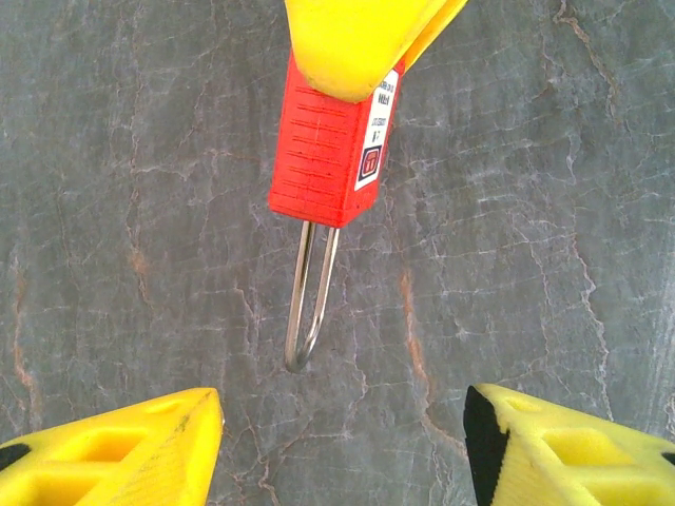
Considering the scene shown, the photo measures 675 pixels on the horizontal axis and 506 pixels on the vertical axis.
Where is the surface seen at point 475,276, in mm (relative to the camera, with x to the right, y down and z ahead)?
(71, 11, 206)

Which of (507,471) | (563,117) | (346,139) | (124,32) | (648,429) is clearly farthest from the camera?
(124,32)

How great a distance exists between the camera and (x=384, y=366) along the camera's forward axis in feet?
0.696

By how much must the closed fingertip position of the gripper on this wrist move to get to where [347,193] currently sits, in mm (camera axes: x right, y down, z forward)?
(2, -49, 2)

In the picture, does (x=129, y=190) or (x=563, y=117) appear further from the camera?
(x=129, y=190)

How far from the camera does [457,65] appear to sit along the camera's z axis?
224 mm

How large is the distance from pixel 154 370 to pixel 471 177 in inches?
8.38

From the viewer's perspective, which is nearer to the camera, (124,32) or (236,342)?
(236,342)

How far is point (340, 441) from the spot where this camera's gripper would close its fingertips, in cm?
13.4

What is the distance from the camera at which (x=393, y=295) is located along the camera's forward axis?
0.216 meters

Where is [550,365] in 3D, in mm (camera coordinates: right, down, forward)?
(101, 52, 192)

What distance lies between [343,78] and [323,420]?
0.596 feet

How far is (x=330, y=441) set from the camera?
0.214m

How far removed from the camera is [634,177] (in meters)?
0.193

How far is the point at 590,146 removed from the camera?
0.656 ft

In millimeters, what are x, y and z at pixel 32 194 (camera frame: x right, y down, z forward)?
(-217, -43, 297)

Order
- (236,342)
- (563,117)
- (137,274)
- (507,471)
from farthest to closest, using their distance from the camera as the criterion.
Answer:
(137,274)
(236,342)
(563,117)
(507,471)

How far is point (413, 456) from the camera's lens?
202 millimetres

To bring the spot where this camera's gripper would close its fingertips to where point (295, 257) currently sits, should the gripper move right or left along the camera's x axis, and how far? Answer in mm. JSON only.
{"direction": "left", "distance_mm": 22}

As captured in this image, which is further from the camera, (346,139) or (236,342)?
(236,342)

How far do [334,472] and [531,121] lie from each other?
205 millimetres

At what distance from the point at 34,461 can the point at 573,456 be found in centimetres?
8.8

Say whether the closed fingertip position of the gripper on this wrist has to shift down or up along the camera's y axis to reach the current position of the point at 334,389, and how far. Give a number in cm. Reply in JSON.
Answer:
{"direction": "down", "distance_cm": 3.6}

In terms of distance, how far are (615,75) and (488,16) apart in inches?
2.81

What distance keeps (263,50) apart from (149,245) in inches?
5.62

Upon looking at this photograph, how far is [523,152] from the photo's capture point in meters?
0.208

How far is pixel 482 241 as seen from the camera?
0.208 meters
